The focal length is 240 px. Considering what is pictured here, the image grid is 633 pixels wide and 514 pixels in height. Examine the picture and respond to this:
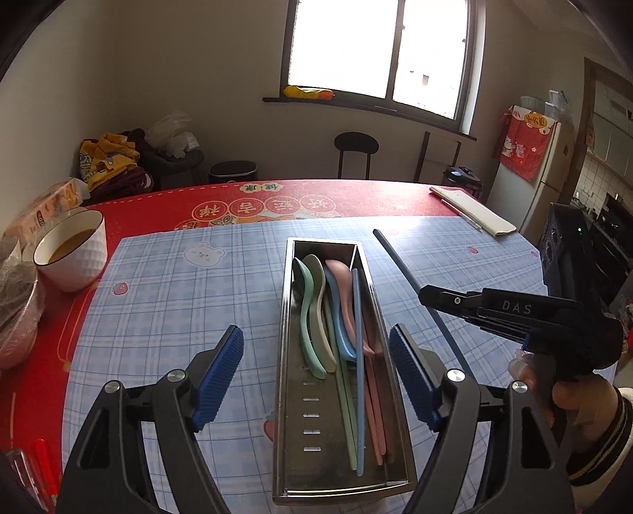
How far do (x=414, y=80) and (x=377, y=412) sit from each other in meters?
1.81

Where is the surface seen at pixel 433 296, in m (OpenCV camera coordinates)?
(0.099, 0.028, 0.186)

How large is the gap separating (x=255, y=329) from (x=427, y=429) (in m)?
0.20

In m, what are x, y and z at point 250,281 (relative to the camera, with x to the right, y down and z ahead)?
(-0.081, 0.023, 0.299)

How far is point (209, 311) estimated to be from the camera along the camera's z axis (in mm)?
254

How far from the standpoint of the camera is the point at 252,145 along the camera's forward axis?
1112 mm

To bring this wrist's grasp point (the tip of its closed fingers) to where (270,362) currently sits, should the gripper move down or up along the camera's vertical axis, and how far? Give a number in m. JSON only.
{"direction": "down", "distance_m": 0.060}

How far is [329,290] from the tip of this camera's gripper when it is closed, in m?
0.15

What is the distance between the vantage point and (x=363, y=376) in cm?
18.3

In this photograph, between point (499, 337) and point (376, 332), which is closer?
point (376, 332)

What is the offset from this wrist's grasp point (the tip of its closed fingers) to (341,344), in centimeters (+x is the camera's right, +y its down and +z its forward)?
(2.6, 4.3, 9.2)

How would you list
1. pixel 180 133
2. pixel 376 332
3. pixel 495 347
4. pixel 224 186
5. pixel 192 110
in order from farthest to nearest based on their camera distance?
pixel 192 110, pixel 180 133, pixel 224 186, pixel 495 347, pixel 376 332

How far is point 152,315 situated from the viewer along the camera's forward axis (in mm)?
235

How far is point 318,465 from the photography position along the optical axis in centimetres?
14.3

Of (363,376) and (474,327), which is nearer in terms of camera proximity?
(363,376)

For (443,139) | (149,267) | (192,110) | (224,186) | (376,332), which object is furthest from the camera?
(443,139)

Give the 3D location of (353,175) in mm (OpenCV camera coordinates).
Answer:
(225, -507, 1341)

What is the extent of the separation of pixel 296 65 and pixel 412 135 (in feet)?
2.69

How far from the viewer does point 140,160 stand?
0.70 meters

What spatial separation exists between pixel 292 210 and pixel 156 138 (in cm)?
80.4

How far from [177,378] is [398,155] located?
1.60 meters

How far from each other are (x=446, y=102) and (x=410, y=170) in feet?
2.29

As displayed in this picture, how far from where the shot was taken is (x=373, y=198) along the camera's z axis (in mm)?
545

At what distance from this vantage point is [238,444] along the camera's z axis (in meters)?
0.15

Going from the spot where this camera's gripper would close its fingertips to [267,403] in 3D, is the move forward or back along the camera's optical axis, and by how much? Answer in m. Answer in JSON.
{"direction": "forward", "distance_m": 0.054}

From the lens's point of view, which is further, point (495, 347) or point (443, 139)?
point (443, 139)

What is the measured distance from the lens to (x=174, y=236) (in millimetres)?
358
